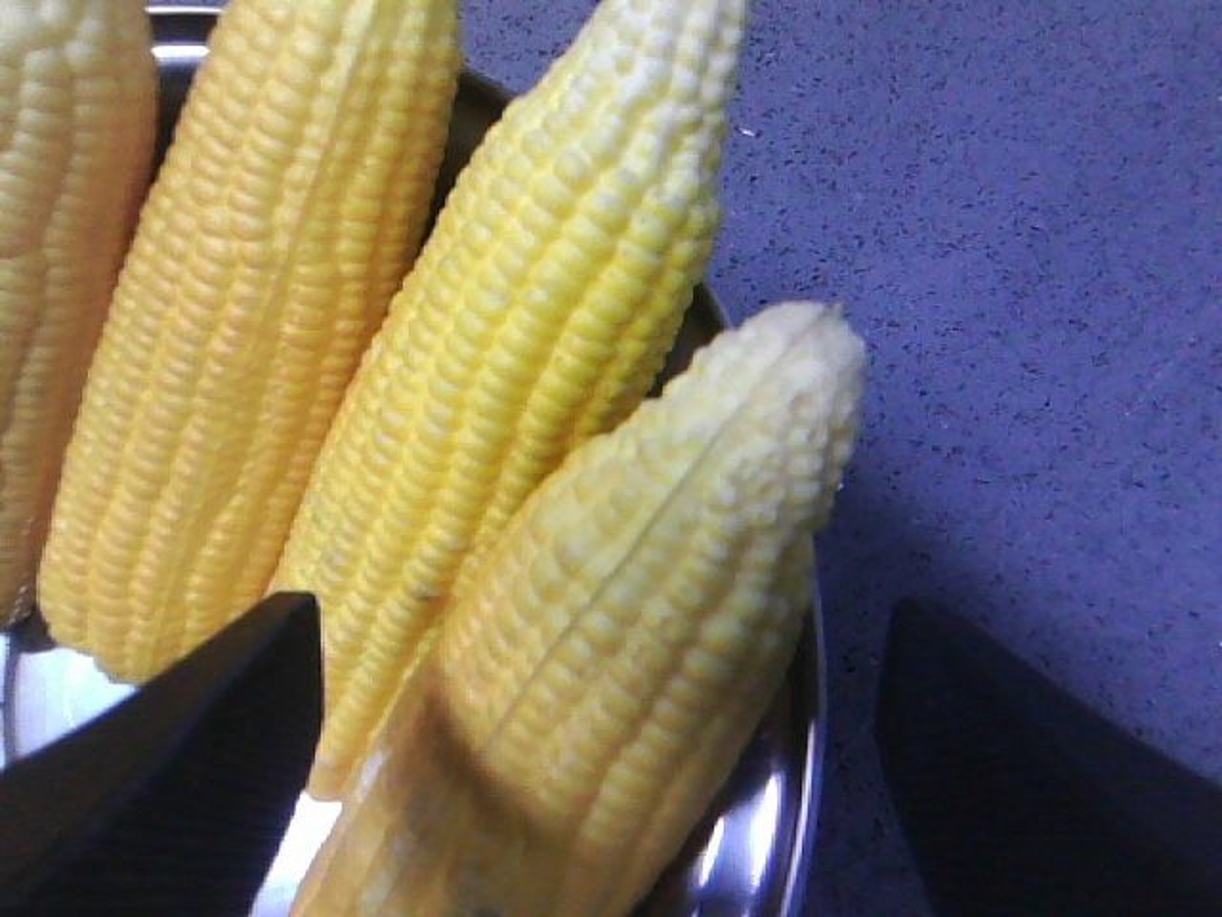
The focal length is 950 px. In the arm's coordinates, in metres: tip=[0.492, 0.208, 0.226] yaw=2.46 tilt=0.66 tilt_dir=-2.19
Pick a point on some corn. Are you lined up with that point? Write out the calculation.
Corn: at (631, 631)
Where the gripper would land, going straight down: (612, 667)
Gap right in the image ≈ 0.002 m
Gap up in the image ≈ 0.003 m
Image right, in the arm's axes = (cos(yaw), sin(yaw)) = (cos(2.46), sin(2.46)) = (-0.777, 0.630)
Image up, in the arm's axes = (-sin(yaw), cos(yaw)) = (-0.630, -0.777)
Move = gap right · image right + gap up · image up = 0.002 · (-0.777, 0.630) + 0.003 · (-0.630, -0.777) = (-0.003, -0.001) m
New position = tip + move = (0.492, 0.208) + (-0.003, -0.001) = (0.489, 0.207) m
Distance to move = √((-0.003)² + (-0.001)²) = 0.003 m
Lined up (within 0.02 m)? 0.003 < 0.02, so yes
